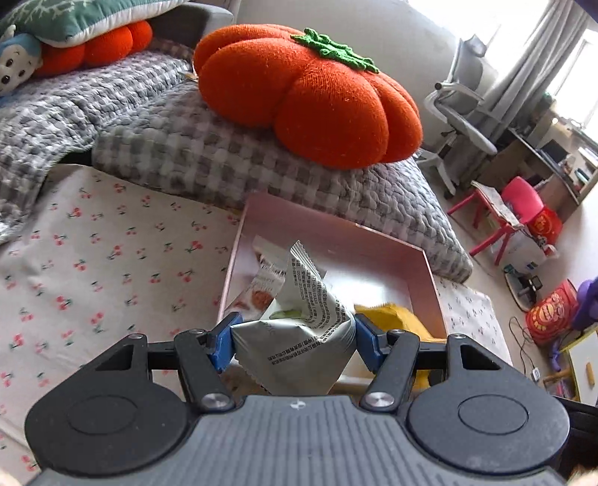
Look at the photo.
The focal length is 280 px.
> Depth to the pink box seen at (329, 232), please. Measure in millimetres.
327 mm.
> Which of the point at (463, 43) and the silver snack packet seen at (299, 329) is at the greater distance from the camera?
The point at (463, 43), by depth.
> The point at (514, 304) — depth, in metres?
1.122 m from the camera.
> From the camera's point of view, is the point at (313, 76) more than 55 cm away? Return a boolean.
False
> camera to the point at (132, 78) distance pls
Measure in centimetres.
About 34.1 cm from the camera.
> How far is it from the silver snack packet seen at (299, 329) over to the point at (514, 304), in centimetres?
roughly 155.3 cm
